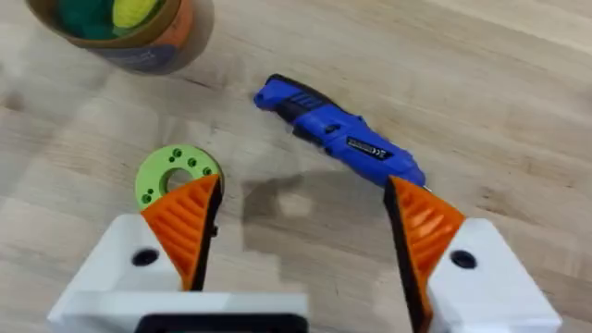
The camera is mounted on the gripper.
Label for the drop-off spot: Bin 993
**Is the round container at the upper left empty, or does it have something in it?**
The container has something in it.

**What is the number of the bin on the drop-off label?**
The drop-off label says bin 993.

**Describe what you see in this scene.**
A blue and black hand tool and a green ring with small holes lie on a light wooden surface. A round container with green and yellow things inside is partly visible at the upper left. A gripper with white and orange fingers reaches in from the bottom of the view.

**What's the distance to point (556, 114) from the camera position?**
Approx. 16.4 inches

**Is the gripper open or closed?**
It is open.

**Give me the range from the camera to the green disc near (176, 174).**
Approx. 14.7 inches

